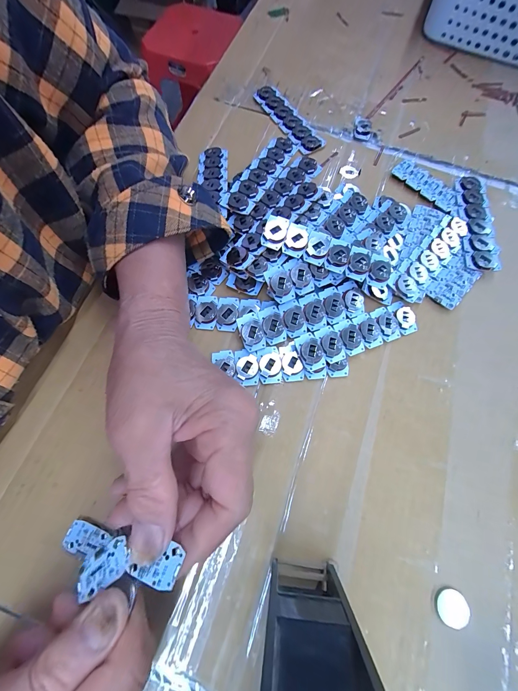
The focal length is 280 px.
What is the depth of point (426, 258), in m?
0.251
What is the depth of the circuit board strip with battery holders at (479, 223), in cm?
26.8
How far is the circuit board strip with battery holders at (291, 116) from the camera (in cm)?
31.0
